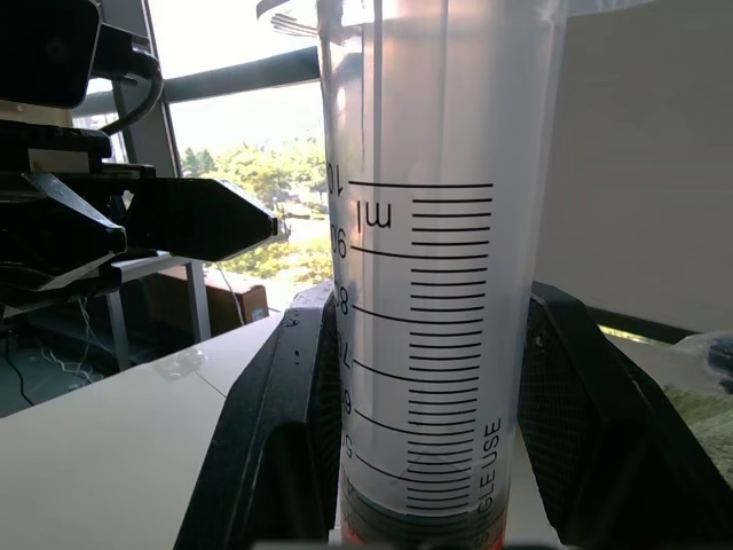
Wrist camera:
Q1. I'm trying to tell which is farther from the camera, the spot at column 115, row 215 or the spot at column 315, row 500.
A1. the spot at column 115, row 215

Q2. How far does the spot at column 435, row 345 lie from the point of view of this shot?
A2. approximately 65 millimetres

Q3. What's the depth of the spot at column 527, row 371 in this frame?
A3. approximately 78 millimetres

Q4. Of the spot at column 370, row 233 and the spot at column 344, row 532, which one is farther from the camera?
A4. the spot at column 344, row 532

